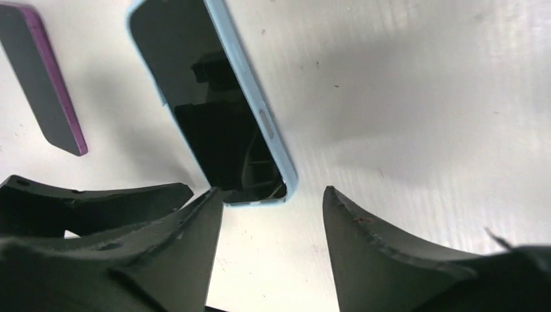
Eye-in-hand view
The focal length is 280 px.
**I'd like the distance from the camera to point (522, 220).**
around 135 millimeters

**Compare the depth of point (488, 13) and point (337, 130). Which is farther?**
point (337, 130)

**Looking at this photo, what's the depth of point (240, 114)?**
around 169 millimeters

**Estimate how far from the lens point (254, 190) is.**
around 193 millimeters

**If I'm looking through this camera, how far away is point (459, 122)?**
around 129 millimeters

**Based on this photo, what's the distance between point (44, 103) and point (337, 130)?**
around 310 millimeters

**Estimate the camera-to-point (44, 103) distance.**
around 291 millimeters

